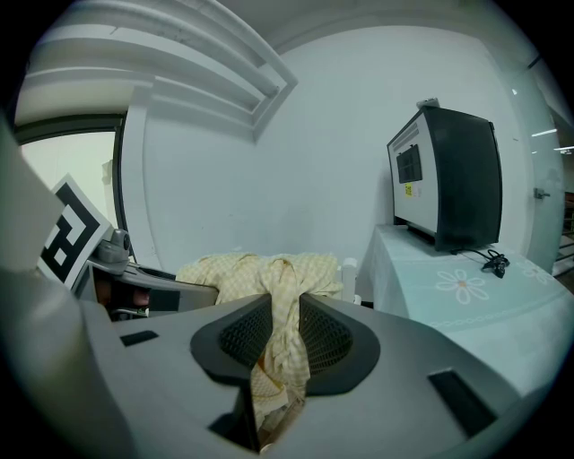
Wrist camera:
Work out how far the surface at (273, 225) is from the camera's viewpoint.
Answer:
~125.9 cm
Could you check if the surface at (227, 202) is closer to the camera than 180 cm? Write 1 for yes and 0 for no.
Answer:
1
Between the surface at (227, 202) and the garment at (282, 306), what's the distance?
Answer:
~96.6 cm
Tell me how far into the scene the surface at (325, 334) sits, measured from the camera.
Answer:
~7.0 cm
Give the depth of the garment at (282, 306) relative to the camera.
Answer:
~10.0 cm
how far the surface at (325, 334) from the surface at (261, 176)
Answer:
~129.0 cm
